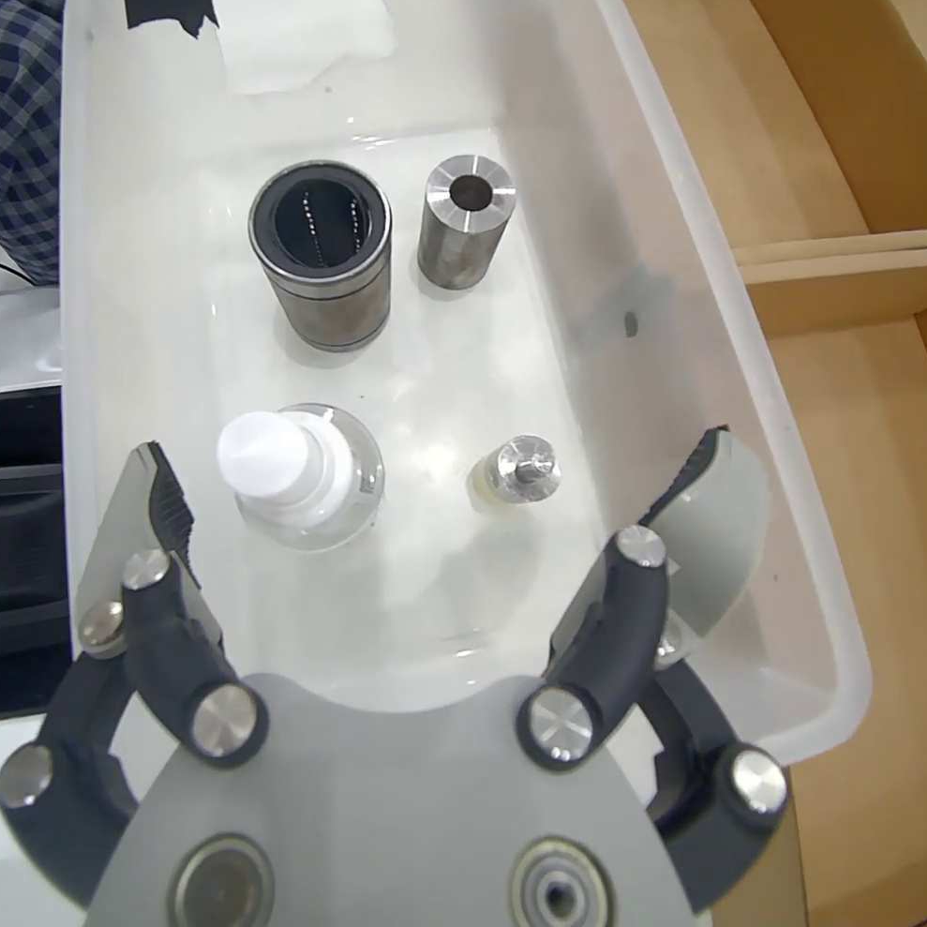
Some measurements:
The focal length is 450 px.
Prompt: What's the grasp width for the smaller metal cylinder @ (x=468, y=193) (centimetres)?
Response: 3.6

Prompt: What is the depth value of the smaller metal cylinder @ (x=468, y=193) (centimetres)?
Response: 19.3

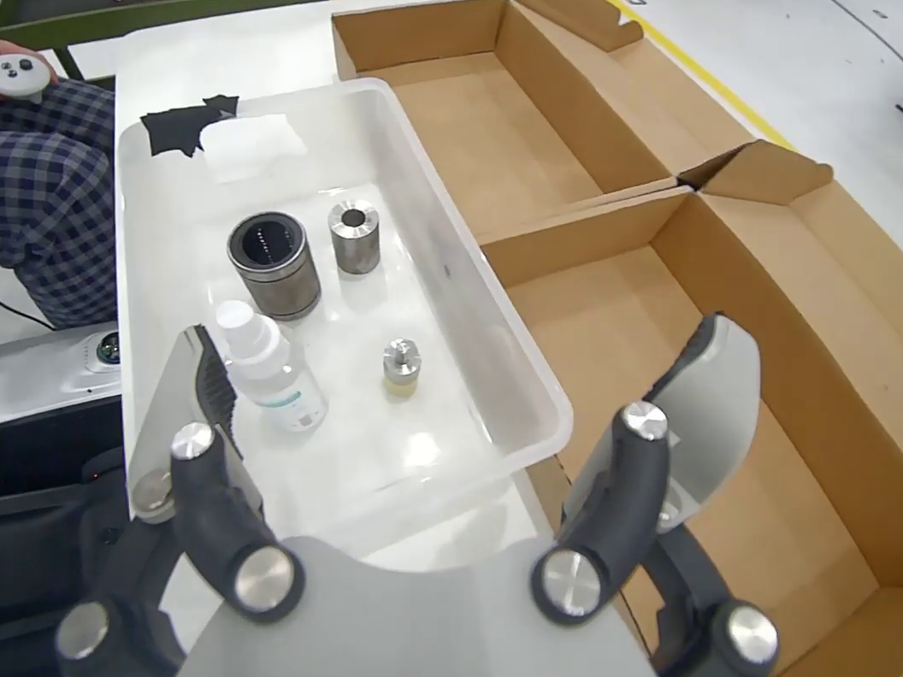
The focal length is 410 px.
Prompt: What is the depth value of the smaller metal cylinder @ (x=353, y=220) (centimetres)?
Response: 32.4

